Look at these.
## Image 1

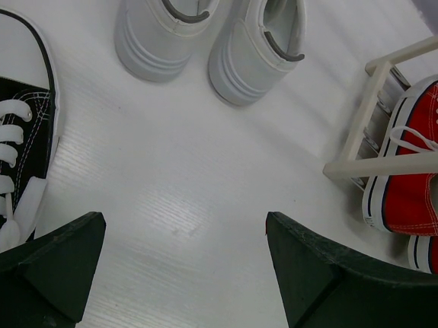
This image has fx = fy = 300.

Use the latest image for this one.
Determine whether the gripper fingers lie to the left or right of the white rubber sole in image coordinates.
Right
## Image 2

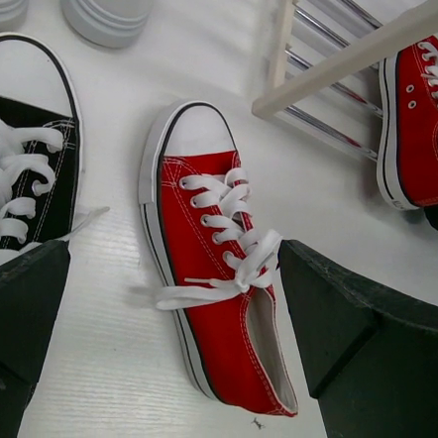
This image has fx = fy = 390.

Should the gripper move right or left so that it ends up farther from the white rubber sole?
Right
